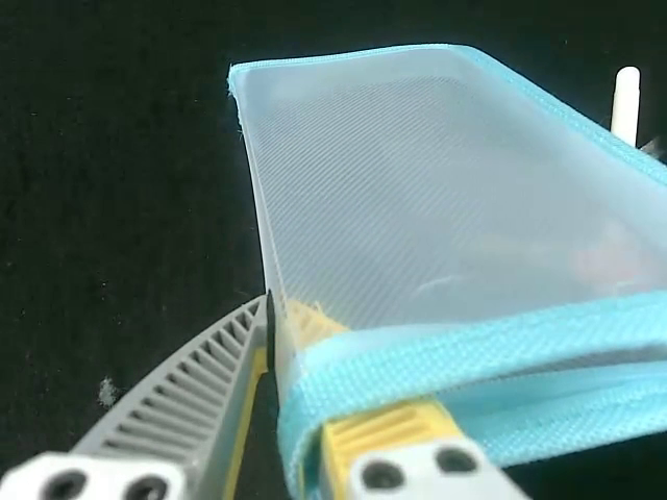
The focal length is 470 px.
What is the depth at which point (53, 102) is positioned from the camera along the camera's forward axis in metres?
0.256

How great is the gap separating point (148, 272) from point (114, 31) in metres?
0.139

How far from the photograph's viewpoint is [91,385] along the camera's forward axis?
0.225 m

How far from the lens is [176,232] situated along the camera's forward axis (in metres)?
0.242

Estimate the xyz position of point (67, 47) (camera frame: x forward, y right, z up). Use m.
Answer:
(0.264, -0.141, 0.109)

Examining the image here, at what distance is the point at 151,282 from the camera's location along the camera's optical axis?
0.236m

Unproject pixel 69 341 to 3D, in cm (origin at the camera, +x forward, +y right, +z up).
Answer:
(22.9, -12.2, -4.7)

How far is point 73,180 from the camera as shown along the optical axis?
9.70 inches

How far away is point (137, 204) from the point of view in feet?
0.802

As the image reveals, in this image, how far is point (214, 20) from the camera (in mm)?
268

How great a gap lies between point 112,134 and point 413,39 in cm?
17.4

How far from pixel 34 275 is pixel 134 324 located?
0.185 feet

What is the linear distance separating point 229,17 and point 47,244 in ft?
0.516

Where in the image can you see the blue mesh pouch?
(438, 208)

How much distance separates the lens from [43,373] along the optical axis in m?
0.226
